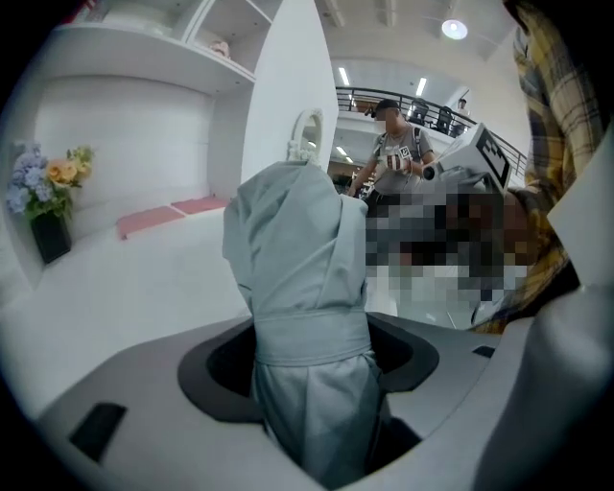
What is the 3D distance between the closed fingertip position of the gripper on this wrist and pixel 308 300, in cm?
3.5

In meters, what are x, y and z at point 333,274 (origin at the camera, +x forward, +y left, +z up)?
(0.086, -0.016, -0.019)

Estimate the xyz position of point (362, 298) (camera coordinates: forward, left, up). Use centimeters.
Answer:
(9.3, -3.8, -3.8)

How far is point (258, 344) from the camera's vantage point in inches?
3.26

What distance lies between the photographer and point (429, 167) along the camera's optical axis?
139 millimetres

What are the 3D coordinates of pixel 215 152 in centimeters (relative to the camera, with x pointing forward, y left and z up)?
(50.6, 39.8, 39.5)

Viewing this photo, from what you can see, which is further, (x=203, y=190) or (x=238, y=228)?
(x=203, y=190)

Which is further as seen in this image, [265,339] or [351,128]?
[351,128]

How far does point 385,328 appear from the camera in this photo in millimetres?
77

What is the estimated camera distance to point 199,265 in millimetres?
226

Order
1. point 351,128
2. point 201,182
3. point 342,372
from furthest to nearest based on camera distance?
point 351,128, point 201,182, point 342,372

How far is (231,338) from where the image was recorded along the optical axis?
0.217ft

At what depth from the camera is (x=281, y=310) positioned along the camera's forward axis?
82 mm

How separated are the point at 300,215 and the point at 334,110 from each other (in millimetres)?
2399

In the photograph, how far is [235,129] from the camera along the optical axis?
1.420ft

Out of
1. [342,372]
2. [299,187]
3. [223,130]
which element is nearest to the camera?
[342,372]

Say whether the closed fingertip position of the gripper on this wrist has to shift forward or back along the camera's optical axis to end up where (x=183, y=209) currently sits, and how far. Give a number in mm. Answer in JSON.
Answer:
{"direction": "forward", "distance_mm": 304}

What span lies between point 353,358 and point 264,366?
0.057m

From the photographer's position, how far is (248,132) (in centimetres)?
43.7

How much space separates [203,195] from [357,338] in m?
0.771

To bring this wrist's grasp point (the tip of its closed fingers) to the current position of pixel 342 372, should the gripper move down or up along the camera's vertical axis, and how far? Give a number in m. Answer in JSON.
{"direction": "down", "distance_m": 0.021}

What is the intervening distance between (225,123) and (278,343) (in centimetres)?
72.3

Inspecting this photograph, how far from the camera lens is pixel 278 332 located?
79 millimetres

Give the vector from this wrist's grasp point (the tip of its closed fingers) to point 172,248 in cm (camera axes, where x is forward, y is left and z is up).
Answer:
(13.0, 29.3, 4.2)

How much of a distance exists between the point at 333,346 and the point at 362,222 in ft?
0.279

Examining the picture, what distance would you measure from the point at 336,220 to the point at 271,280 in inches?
2.28

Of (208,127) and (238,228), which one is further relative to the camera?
(208,127)
